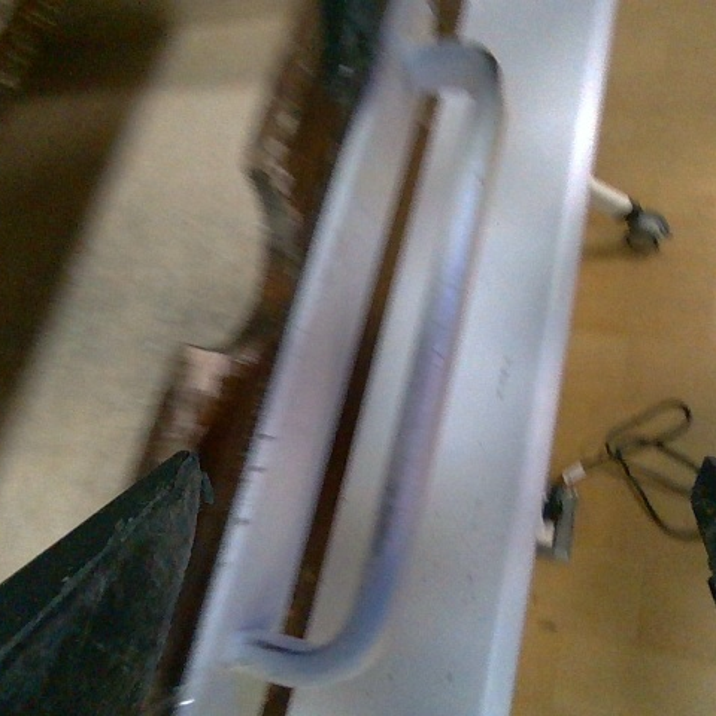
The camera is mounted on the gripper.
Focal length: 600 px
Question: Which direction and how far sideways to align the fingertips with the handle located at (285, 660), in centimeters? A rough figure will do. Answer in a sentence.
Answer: To line the gripper up with the handle located at (285, 660), it needs to move 3 cm to the left.

